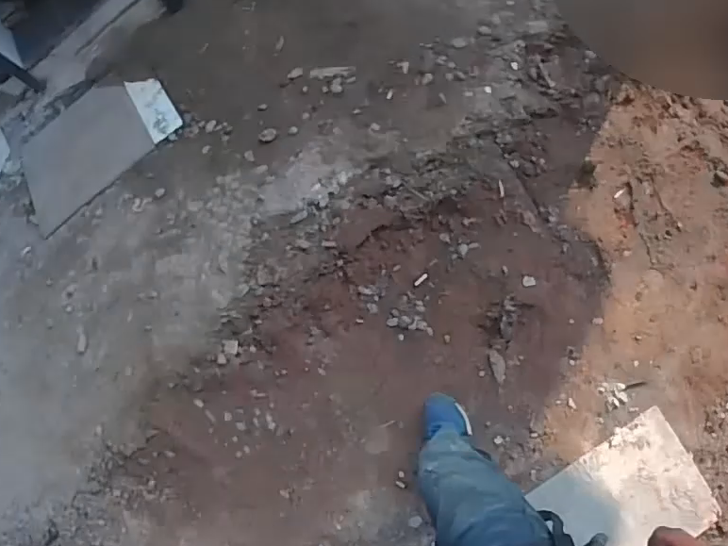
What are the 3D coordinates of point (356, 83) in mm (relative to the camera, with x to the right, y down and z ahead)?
(-17, -537, 1576)

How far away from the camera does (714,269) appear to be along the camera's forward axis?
1.304 m

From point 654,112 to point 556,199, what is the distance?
1.431ft

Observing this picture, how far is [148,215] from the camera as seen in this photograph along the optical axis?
5.162ft

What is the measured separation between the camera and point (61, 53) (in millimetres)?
1818

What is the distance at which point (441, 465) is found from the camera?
2.471 feet

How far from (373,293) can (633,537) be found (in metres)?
0.853

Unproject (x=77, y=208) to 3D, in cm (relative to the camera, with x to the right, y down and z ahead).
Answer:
(-87.8, -23.1, 163.9)

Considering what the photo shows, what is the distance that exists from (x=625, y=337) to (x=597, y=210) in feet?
1.114

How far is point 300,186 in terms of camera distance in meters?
1.497

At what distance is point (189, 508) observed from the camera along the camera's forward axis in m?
1.407

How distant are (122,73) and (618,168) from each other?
1.570 metres

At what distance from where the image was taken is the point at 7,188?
5.717 ft

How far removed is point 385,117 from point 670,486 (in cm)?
115.9

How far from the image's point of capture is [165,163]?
162.5 centimetres

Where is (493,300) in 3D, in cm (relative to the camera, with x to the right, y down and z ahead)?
(31.6, 6.3, 139.7)

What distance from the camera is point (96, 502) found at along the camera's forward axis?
1.440 meters
